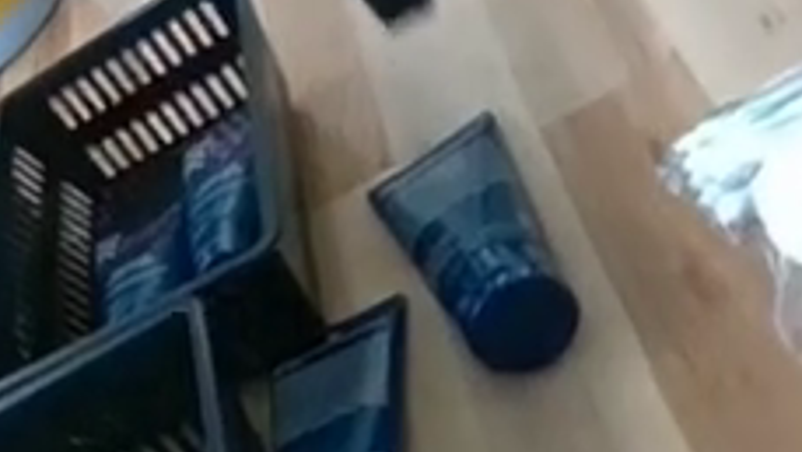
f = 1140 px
Operator: Please report the distance between the lens and the navy tube. No need to be exact.
Robot: Roughly 294 millimetres.
Operator: How wide does the navy tube measure? No need to be exact.
Robot: Roughly 32 millimetres.
Operator: From where this photo was taken, how far away is the navy packet? No need to be exact.
Robot: Roughly 302 millimetres.
